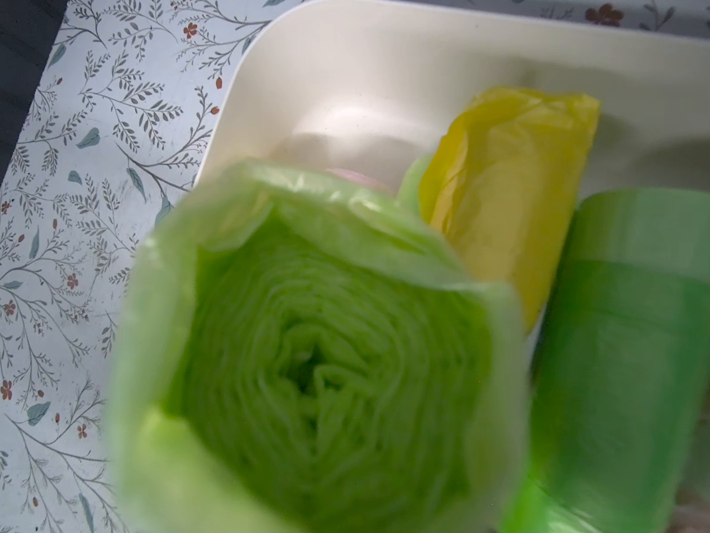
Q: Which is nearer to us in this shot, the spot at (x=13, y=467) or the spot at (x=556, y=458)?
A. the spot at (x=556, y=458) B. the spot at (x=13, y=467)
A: A
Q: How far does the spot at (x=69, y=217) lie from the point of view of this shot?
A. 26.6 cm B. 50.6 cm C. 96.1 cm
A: A
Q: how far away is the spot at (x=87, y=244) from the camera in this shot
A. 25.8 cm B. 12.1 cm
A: A
